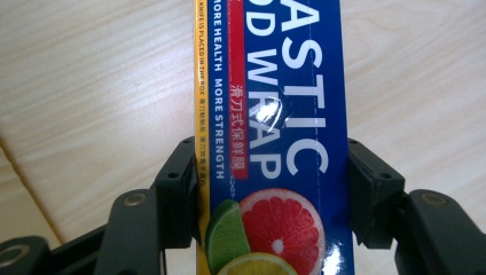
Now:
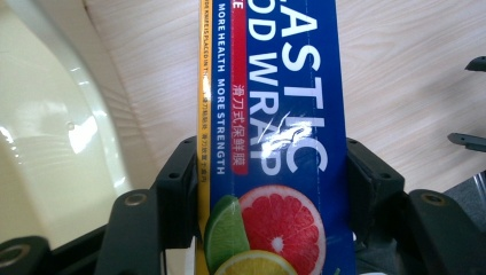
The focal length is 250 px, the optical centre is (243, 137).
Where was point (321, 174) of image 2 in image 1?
moved
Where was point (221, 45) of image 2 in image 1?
moved
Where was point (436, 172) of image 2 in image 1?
out of view
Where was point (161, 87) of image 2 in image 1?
[55, 82]
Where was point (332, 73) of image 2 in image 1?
moved
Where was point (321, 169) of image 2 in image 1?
moved
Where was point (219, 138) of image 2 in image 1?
moved
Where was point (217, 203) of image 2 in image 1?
moved
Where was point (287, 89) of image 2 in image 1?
moved
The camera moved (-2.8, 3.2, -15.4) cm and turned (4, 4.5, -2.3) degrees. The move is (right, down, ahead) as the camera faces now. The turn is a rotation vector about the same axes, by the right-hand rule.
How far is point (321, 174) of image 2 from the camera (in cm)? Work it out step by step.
Same point in image 1: it moved, so can't triangulate
Depth by eye ~ 8.7 cm
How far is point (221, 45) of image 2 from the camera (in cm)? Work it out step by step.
Same point in image 1: it moved, so can't triangulate
Depth by eye ~ 9.2 cm
